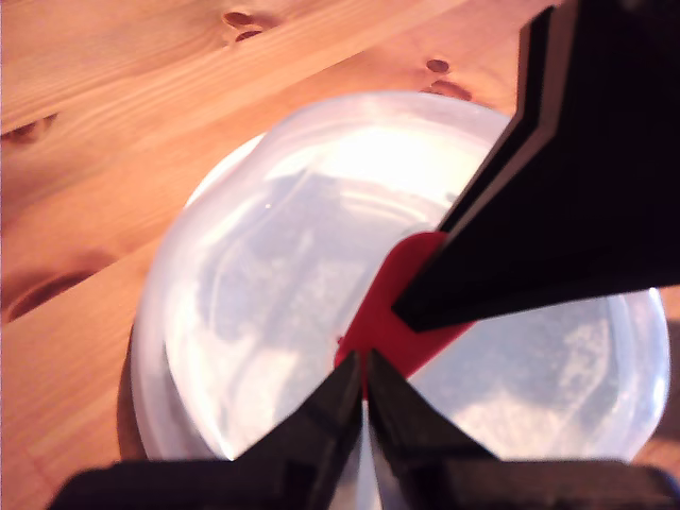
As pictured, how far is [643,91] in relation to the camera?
0.242 feet

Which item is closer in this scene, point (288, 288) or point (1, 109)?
point (288, 288)

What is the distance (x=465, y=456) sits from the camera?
7.9 cm

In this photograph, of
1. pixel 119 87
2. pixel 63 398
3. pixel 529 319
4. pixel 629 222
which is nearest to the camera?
pixel 629 222

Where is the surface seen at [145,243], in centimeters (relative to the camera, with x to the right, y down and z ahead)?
(-9.1, -0.9, 21.3)

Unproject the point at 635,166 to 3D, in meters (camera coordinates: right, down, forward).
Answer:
(0.047, -0.016, 0.081)

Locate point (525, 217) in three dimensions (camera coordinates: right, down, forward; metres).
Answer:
(0.035, -0.009, 0.096)

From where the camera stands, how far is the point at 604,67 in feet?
0.244

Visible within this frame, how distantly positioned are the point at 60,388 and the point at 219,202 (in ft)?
0.302

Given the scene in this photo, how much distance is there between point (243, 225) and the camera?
0.204 m

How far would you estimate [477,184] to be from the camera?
0.124 meters

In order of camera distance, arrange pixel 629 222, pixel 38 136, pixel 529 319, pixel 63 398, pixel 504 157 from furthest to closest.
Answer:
1. pixel 38 136
2. pixel 529 319
3. pixel 63 398
4. pixel 504 157
5. pixel 629 222

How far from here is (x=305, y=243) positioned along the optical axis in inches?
8.32

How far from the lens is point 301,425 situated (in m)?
0.091

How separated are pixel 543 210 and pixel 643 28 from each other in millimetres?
34

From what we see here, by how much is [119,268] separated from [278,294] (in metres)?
0.070

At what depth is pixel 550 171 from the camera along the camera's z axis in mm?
88

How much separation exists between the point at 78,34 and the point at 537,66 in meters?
0.269

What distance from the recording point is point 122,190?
226 mm

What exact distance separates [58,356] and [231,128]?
0.140 m

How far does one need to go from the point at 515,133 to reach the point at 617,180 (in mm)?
42

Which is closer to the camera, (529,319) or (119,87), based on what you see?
(529,319)

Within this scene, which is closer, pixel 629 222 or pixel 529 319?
pixel 629 222
